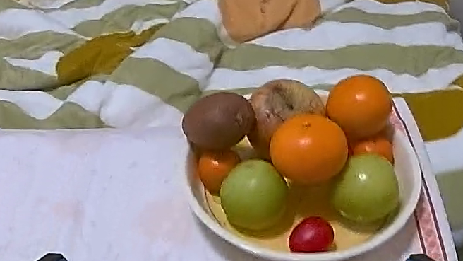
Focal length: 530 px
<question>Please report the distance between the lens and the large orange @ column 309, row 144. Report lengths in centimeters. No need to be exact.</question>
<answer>Roughly 39cm</answer>
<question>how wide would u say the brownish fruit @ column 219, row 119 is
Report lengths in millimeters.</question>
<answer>Roughly 59mm</answer>
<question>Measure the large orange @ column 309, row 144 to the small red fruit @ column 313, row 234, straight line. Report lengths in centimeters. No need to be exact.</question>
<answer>Roughly 7cm</answer>
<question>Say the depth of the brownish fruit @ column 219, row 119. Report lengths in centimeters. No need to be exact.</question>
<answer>Roughly 42cm</answer>
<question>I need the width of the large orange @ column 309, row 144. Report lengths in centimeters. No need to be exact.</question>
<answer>Roughly 6cm</answer>
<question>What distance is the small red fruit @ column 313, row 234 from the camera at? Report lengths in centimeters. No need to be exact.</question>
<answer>Roughly 38cm</answer>
